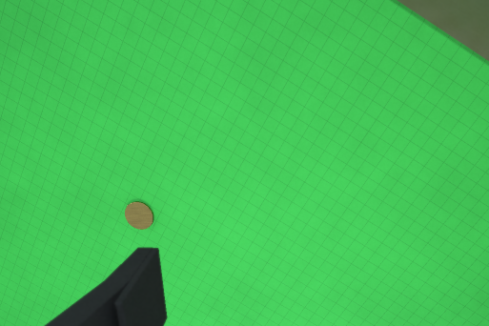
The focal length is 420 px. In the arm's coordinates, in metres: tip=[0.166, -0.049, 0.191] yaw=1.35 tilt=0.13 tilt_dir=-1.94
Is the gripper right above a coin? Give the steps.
Coin: at (139, 214)
Where the gripper would land: (345, 154)
Offset right in the image ~ -0.148 m
Offset up in the image ~ -0.053 m
Image right, in the arm's axes = (cos(yaw), sin(yaw)) = (cos(1.35), sin(1.35)) = (0.219, 0.976)
Image up, in the arm's axes = (-sin(yaw), cos(yaw)) = (-0.976, 0.219)
Move = offset right * image right + offset up * image up = -0.148 * (0.219, 0.976) + (-0.053) * (-0.976, 0.219) = (0.019, -0.156) m
New position = tip + move = (0.166, -0.049) + (0.019, -0.156) = (0.185, -0.205) m
Length of the move = sqrt(0.019**2 + (-0.156)**2) = 0.157 m
Lined up (within 0.02 m)? 0.157 >= 0.02, so no
